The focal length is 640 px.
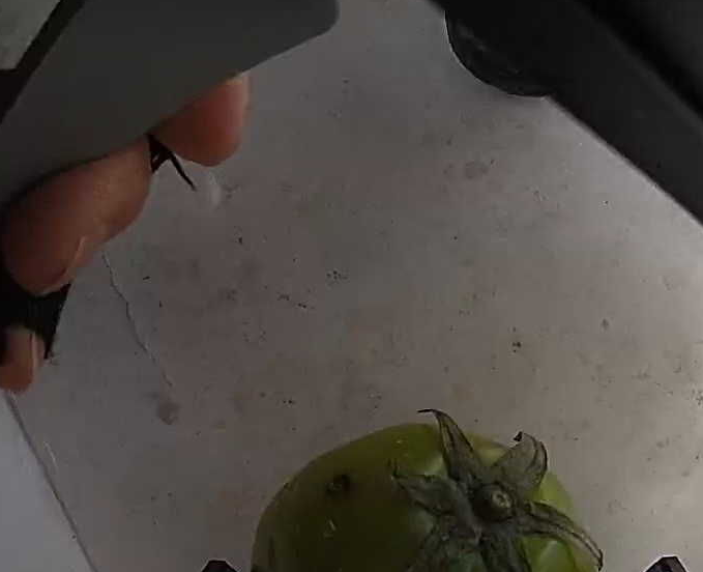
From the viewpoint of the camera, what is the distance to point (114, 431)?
0.461ft

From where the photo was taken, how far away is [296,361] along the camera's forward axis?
5.48 inches

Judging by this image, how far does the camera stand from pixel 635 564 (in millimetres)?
123

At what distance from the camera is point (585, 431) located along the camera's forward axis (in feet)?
0.427

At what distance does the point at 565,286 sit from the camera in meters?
0.137

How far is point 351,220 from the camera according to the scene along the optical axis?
0.144 meters

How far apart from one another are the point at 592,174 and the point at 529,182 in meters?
0.016

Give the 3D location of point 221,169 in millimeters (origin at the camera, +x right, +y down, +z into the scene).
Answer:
(-31, -28, 150)

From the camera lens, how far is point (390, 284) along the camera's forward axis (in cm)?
14.0

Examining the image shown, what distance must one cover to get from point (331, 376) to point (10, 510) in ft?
0.292

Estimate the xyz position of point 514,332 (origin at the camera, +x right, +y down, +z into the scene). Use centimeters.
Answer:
(3.5, 1.0, 13.6)

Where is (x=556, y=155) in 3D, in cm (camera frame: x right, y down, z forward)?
(4.7, -3.2, 14.3)

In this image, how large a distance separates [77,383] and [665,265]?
0.141m

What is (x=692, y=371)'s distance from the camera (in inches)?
5.13

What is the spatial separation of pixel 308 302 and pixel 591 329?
0.207 ft

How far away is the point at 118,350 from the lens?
144 mm

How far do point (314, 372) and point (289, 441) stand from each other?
0.016 m

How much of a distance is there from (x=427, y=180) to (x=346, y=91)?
3.1 centimetres
